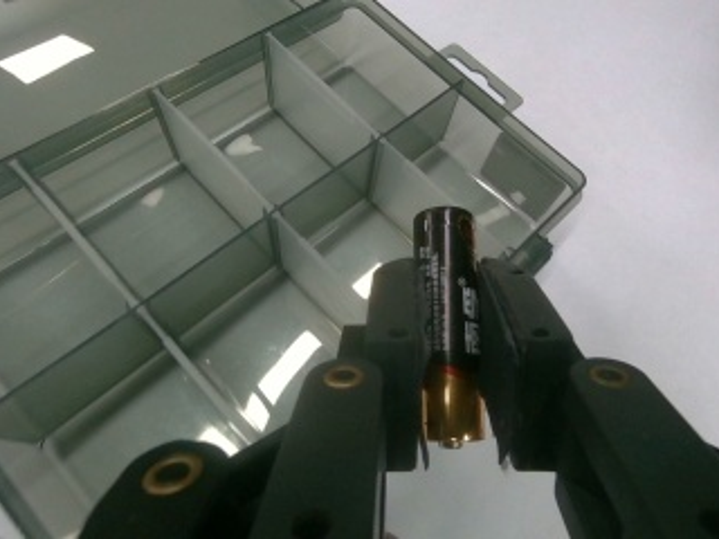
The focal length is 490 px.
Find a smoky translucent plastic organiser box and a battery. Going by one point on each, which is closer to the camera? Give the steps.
Smoky translucent plastic organiser box: pixel (153, 257), depth ≈ 18.5 cm
Battery: pixel (443, 225), depth ≈ 10.9 cm
Compare the depths: 10.9 < 18.5
Closer: battery
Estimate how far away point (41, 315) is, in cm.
16.9
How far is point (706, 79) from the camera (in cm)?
28.7
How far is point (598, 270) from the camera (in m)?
0.22
